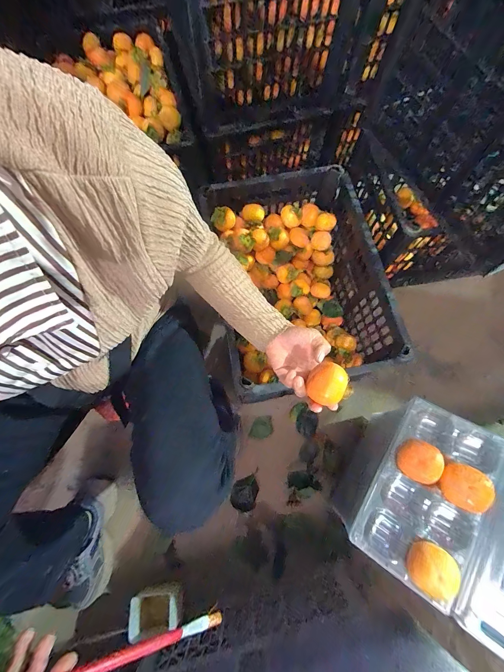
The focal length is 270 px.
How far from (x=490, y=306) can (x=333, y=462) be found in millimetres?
706

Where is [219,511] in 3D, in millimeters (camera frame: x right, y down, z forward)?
(-88, 481, 745)

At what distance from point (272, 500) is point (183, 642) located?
303 millimetres

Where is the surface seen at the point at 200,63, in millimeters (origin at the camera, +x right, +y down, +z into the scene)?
(-107, -566, 564)

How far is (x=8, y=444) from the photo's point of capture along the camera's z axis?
1.314ft

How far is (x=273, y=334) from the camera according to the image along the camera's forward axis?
434 mm

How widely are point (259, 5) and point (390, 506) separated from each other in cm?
90.3

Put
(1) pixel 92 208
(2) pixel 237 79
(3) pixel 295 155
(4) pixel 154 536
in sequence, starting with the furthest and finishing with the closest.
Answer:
1. (3) pixel 295 155
2. (4) pixel 154 536
3. (2) pixel 237 79
4. (1) pixel 92 208

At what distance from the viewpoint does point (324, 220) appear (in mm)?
696

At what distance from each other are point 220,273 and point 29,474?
43.6cm

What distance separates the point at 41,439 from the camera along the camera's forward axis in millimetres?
442

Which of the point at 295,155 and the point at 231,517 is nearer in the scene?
the point at 231,517

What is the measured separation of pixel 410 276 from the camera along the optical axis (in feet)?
2.774

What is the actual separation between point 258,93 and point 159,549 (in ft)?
3.726

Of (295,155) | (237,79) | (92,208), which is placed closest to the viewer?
(92,208)

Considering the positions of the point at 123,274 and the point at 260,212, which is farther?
the point at 260,212

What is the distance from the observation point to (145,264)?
9.52 inches

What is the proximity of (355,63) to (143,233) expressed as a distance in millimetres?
786

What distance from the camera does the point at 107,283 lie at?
25.6 centimetres

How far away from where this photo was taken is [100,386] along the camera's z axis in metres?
0.433

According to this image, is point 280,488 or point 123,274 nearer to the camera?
point 123,274

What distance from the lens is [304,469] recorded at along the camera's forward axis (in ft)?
2.316

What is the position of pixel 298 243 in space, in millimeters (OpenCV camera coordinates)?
(125, -247, 725)
